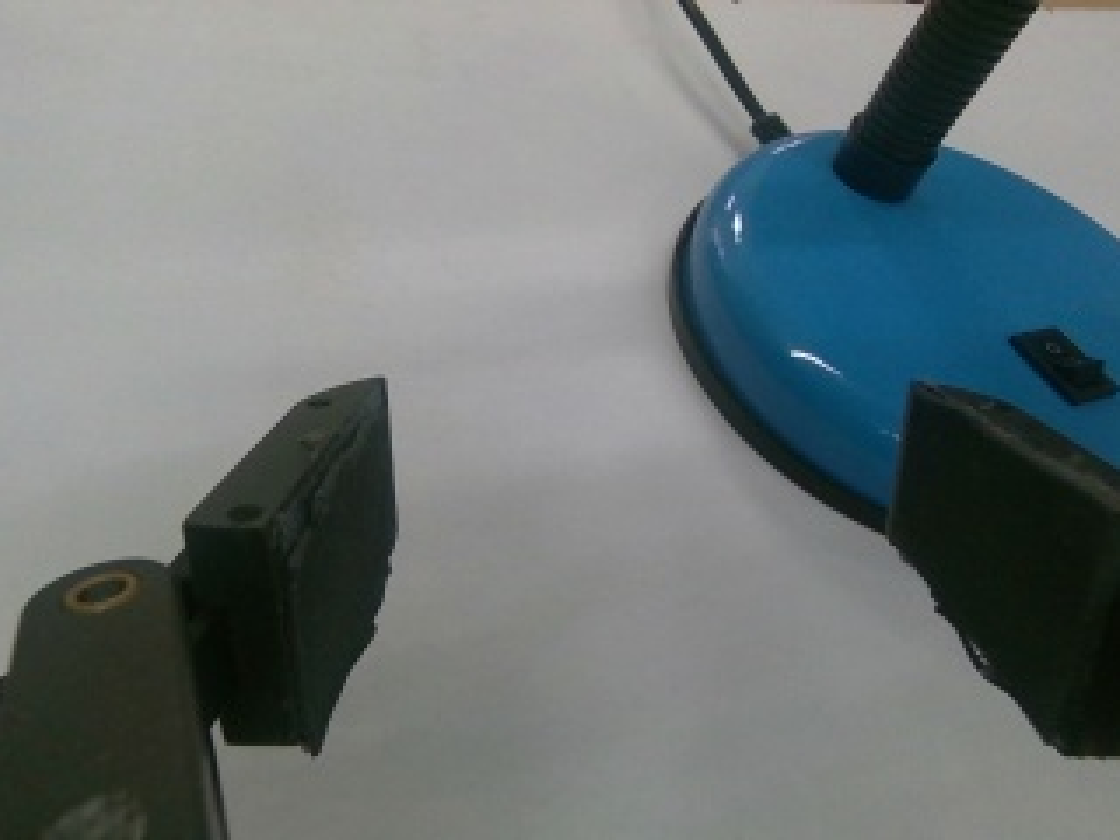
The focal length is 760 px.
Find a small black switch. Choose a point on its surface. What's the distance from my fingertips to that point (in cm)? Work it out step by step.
Where the fingertips would meet: at (635, 433), depth ≈ 11.2 cm
Small black switch: at (1065, 365), depth ≈ 17.2 cm
Forward = object depth − fingertip depth = 17.2 − 11.2 = 6.0 cm
Right of the fingertips ≈ 10.4 cm
Down from the fingertips ≈ -1.4 cm
Straight-line distance = √(forward² + right² + down²) = √(6.0² + 10.4² + (-1.4)²) = 12.1 cm
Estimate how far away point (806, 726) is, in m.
0.136
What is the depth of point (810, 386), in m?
0.164
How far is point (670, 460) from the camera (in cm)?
16.9
